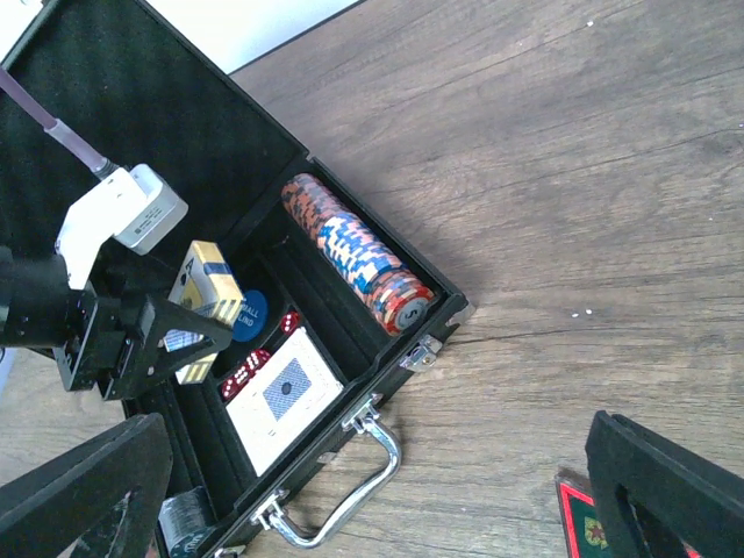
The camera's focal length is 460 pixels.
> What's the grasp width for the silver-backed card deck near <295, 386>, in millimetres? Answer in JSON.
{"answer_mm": 89}
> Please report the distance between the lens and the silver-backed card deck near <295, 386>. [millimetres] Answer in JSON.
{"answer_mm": 329}
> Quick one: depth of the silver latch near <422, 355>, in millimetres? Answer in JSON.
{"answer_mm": 282}
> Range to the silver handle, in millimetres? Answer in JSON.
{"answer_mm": 304}
